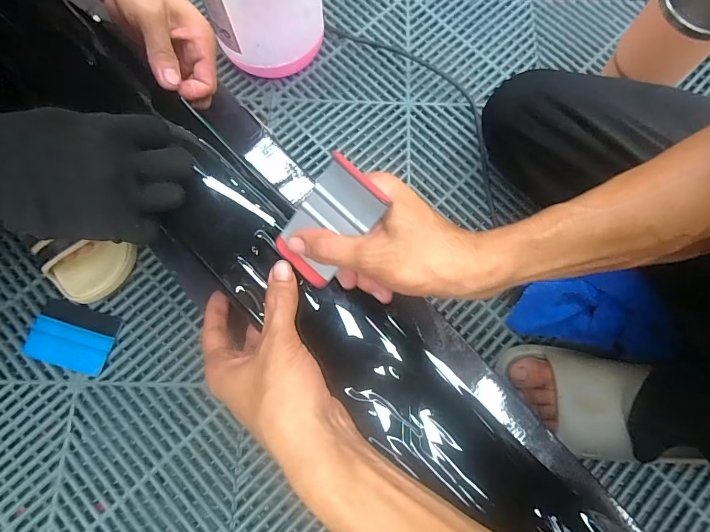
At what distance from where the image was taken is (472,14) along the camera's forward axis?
0.630m

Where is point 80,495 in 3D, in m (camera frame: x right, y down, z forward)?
(-0.305, 0.257, 0.478)

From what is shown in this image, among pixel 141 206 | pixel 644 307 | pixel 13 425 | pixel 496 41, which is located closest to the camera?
pixel 141 206

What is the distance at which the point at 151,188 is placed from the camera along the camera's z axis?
283 millimetres

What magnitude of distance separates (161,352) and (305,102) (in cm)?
38.9

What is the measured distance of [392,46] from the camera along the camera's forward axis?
0.618m

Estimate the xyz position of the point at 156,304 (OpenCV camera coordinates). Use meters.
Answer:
(-0.248, 0.048, 0.532)

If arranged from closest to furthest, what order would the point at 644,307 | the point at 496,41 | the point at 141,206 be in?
1. the point at 141,206
2. the point at 644,307
3. the point at 496,41

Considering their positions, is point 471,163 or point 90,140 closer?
point 90,140

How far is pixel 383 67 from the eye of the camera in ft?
2.005

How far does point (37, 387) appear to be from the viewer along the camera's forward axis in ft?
1.667

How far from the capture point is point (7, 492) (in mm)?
481

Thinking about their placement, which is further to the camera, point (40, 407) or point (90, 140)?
point (40, 407)

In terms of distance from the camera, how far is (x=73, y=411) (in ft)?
1.646

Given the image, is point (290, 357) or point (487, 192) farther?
point (487, 192)

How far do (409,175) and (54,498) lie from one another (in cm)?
56.8

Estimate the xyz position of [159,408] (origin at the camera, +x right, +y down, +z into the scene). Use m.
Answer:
(-0.230, 0.169, 0.500)

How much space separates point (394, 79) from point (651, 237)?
0.455 meters

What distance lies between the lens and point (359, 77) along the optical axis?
60.7cm

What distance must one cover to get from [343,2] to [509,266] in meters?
0.573

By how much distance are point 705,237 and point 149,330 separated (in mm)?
559

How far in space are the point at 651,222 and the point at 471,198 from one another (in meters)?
0.308

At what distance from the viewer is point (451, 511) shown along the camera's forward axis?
235mm
